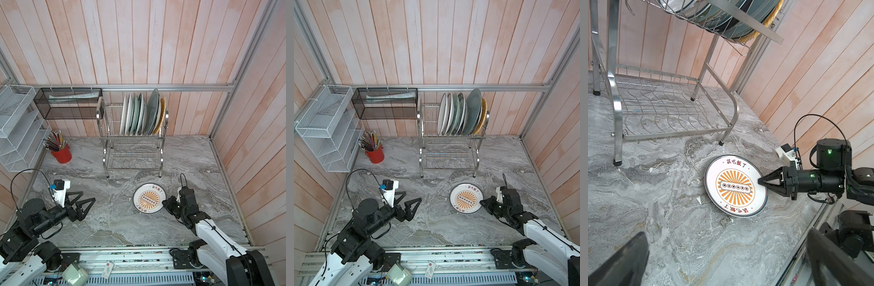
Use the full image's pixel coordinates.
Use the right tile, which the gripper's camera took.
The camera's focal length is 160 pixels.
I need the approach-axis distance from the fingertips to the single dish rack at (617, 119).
21.2 cm

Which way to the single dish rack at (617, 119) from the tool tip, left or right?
left

